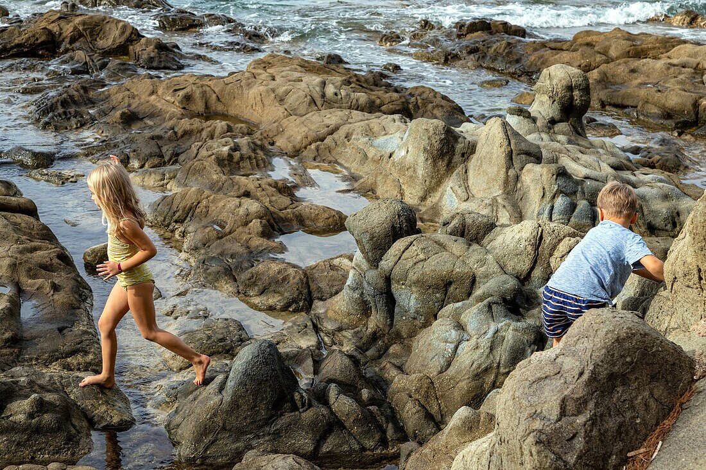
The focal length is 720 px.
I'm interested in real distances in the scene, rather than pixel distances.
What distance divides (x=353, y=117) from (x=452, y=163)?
391 centimetres

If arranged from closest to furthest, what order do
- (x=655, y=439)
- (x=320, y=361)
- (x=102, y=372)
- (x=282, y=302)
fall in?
(x=655, y=439), (x=102, y=372), (x=320, y=361), (x=282, y=302)

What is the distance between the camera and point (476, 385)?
6.38 meters

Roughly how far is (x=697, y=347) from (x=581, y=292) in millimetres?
889

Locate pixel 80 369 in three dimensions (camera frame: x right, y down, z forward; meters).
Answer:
(-2.53, 1.25, 6.72)

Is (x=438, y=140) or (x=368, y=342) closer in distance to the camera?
(x=368, y=342)

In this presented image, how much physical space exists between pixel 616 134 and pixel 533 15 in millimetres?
17741

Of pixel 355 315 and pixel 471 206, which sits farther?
pixel 471 206

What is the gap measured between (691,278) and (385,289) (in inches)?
140

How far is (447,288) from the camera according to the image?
7.59 meters

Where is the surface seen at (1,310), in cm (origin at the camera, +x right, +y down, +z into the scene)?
(-334, 71, 688)

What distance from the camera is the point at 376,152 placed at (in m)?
13.3

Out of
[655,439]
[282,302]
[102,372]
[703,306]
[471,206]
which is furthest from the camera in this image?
[471,206]

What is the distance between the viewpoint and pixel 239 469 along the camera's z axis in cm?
490

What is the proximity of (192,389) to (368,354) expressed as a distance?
2.15 m

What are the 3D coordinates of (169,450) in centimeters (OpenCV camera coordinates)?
(-145, 170, 570)

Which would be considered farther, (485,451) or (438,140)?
(438,140)

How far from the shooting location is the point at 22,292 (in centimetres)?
754

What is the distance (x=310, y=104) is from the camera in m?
16.0

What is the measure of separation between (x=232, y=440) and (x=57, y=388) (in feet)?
4.97

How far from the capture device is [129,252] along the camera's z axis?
18.4 feet

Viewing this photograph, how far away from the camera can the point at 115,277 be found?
930 centimetres

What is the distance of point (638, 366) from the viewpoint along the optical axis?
370 centimetres
